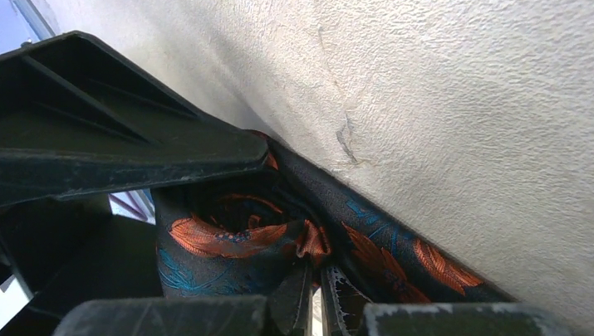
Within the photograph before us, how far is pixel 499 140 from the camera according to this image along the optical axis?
0.07 metres

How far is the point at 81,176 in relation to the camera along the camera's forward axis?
0.11 meters

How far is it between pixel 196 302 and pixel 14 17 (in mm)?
856

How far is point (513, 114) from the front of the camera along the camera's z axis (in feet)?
0.22

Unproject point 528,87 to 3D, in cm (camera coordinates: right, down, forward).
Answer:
(4.2, -1.5, 6.2)

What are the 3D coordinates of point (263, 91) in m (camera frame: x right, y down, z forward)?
(-0.012, -0.029, 0.138)

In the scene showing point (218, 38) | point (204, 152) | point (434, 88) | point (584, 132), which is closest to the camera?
point (584, 132)

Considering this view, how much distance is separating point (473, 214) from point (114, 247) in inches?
6.42

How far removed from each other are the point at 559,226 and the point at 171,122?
0.391ft

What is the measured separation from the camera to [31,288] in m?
0.16

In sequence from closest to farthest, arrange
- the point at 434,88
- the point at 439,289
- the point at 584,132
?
1. the point at 584,132
2. the point at 434,88
3. the point at 439,289

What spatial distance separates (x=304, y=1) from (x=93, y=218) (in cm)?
14.9

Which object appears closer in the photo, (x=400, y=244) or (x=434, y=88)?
(x=434, y=88)

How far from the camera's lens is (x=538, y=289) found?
7.9cm

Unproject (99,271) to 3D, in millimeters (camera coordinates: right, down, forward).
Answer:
(-89, 47, 168)

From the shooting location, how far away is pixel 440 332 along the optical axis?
0.102 ft

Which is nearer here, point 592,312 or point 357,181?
point 592,312

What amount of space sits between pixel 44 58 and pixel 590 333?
6.70 inches

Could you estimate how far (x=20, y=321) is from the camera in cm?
14.9

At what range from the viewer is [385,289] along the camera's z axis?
118mm

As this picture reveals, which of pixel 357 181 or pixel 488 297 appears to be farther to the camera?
pixel 357 181

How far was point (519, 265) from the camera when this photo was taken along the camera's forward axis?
0.08 meters

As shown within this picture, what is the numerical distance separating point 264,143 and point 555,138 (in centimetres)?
9.3
